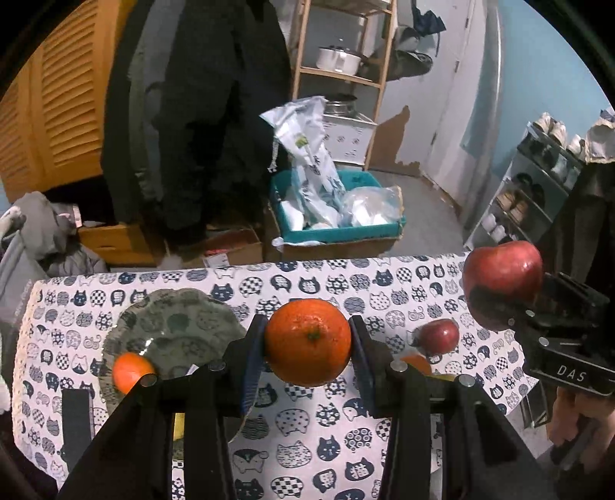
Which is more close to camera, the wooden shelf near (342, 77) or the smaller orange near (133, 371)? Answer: The smaller orange
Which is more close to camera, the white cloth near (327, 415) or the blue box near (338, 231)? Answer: The white cloth
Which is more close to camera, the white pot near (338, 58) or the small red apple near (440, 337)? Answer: The small red apple
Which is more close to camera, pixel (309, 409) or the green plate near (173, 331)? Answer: Pixel (309, 409)
